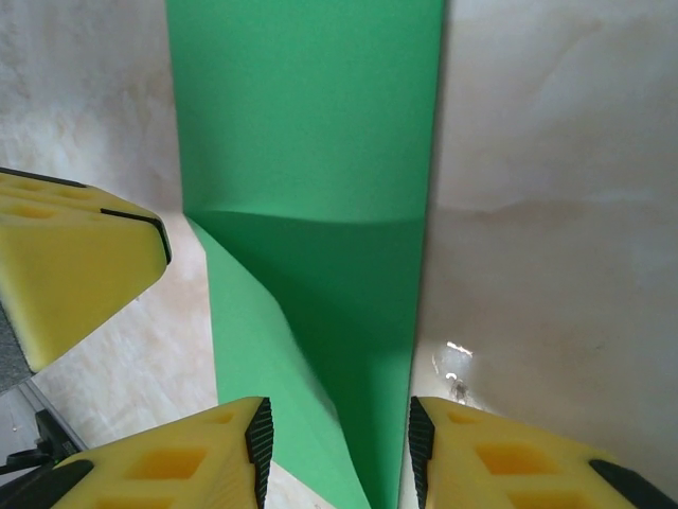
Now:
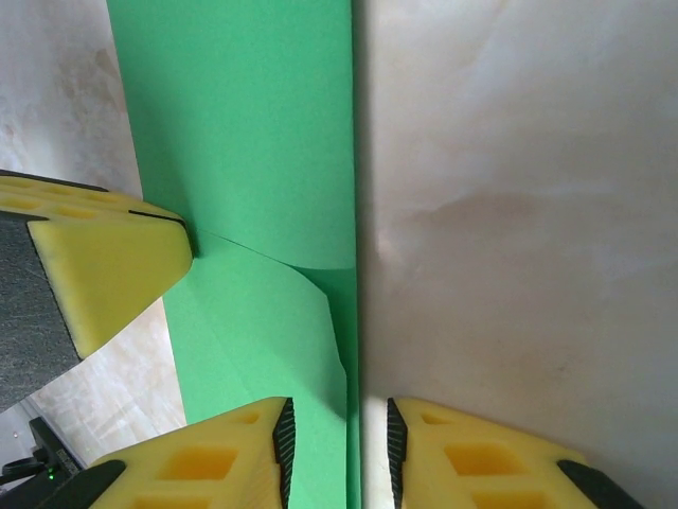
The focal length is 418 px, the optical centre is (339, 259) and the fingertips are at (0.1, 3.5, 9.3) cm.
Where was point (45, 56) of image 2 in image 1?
[112, 61]
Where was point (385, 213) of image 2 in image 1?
[445, 213]
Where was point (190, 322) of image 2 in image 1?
[230, 312]
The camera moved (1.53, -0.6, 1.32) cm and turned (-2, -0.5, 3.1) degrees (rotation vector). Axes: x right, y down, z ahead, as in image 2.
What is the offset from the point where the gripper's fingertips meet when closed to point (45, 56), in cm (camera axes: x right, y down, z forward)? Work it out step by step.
Same point in image 1: (112, 61)
Lens distortion: small
Corrected for the turn = (112, 61) rotated by (2, 0.5, -3.1) degrees = (102, 57)
Shift in x = 102 - 45 = 57 px
Pixels from centre = 102 - 339 = -237 px
Depth = (focal length * move right - pixels from centre * move ahead) / shift = (418 * 1.53 - (-237) * 1.32) / 57 = (639.54 - (-312.84)) / 57 = 952.38 / 57 = 16.7 cm
Right of the camera ~ -11.9 cm
Down from the camera ~ -8.2 cm
From the fingertips = (right, down, depth) - fingertips = (-11.9, -8.2, 16.7) - (0.1, 3.5, 9.3) = (-12.0, -11.7, 7.4) cm
Would closing now pinch that exact spot? no
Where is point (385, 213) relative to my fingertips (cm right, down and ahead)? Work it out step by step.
Same point in image 1: (445, 213)
Lens distortion: small
Corrected for the turn = (445, 213) rotated by (2, 0.5, -3.1) degrees = (446, 192)
Shift in x = 446 - 385 = 61 px
Pixels from centre = 446 - 339 = 107 px
Depth = (focal length * move right - pixels from centre * move ahead) / shift = (418 * 1.53 - 107 * 1.32) / 61 = (639.54 - 141.24) / 61 = 498.3 / 61 = 8.2 cm
Right of the camera = (x - centre x) * depth / focal length = (385 - 339) * 8.2 / 418 = 0.9 cm
Down from the camera = (y - centre y) * depth / focal length = (213 - 259) * 8.2 / 418 = -0.9 cm
From the fingertips = (right, down, depth) - fingertips = (0.9, -0.9, 8.2) - (0.1, 3.5, 9.3) = (0.8, -4.4, -1.1) cm
Would closing now pinch that exact spot? no
